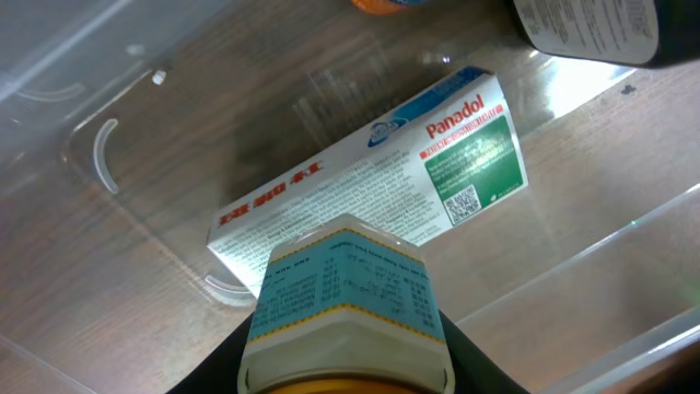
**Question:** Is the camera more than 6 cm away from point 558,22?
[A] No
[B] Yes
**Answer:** B

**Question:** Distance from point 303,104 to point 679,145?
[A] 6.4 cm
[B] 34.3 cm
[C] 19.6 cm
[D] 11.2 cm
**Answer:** C

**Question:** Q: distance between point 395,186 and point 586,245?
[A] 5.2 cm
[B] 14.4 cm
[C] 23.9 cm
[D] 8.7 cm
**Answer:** B

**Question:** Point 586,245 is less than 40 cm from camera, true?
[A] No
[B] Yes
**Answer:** B

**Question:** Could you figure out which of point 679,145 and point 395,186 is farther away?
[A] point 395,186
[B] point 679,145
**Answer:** B

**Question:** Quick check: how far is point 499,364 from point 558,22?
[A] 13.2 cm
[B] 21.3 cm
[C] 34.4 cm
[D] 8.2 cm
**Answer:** B

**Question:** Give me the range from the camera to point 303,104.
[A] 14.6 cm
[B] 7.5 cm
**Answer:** A

